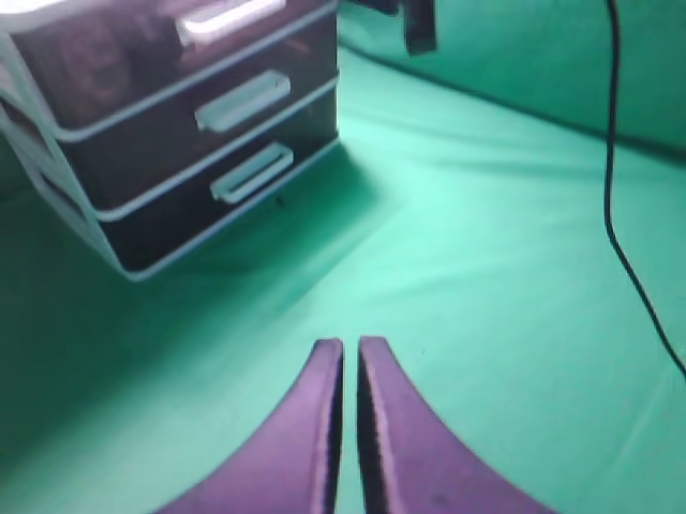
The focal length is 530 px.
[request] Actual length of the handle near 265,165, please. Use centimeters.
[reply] ~10.9 cm
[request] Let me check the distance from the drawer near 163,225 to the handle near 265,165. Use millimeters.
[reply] ~136 mm
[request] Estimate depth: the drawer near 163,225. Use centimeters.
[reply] ~57.0 cm
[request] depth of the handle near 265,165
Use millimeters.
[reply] ~624 mm
